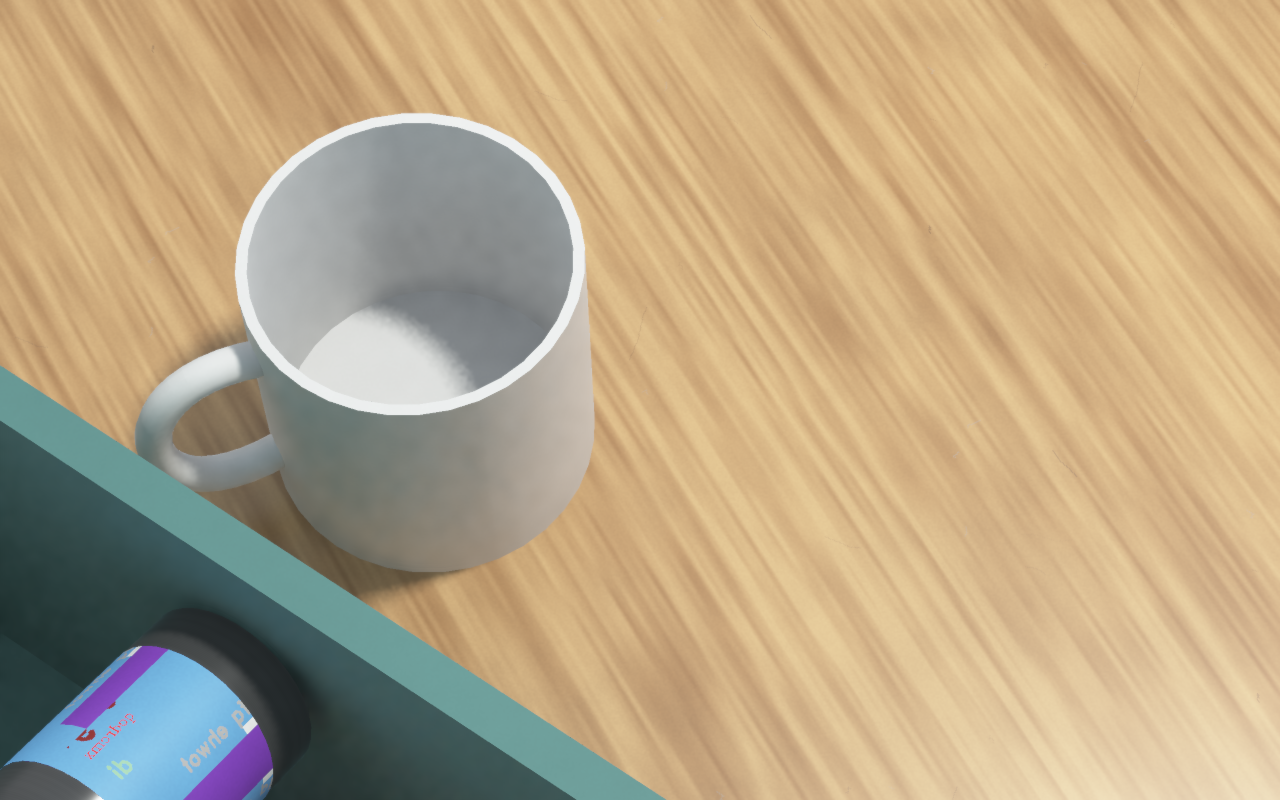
Would you say the mug at 405,316 sits under 470 millimeters away from the camera?
[1] Yes
[2] No
Answer: [2] No
Does point 360,585 or point 321,684 sit farther from the camera?
[1] point 360,585
[2] point 321,684
Answer: [1] point 360,585
What's the camera's distance to point 1129,647?
[1] 937 millimeters
[2] 2277 millimeters
[3] 1461 millimeters
[4] 3549 millimeters
Answer: [1] 937 millimeters
Report the depth value at point 79,501.
[1] 1497 millimeters
[2] 794 millimeters
Answer: [2] 794 millimeters
Now find how far the mug at 405,316 is from point 154,51.
[1] 68 millimeters
[2] 124 millimeters
Answer: [2] 124 millimeters
Estimate the camera's range to point 229,242.
[1] 1002 millimeters
[2] 222 millimeters
[3] 472 millimeters
[4] 2130 millimeters
Answer: [1] 1002 millimeters
